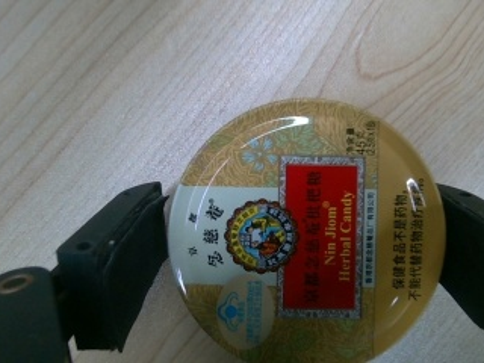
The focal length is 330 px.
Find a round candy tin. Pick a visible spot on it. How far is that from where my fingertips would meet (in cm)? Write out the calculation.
Where the fingertips would meet: at (283, 203), depth ≈ 11.4 cm
Round candy tin: at (307, 223), depth ≈ 8.2 cm
Ahead = object depth − fingertip depth = 8.2 − 11.4 = -3.2 cm
Right of the fingertips ≈ 0.3 cm
Down from the fingertips ≈ 0.3 cm
Straight-line distance = √(ahead² + right² + down²) = √((-3.2)² + 0.3² + 0.3²) = 3.2 cm
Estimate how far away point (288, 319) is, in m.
0.082
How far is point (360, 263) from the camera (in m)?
0.082
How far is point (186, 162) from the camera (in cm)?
10.8
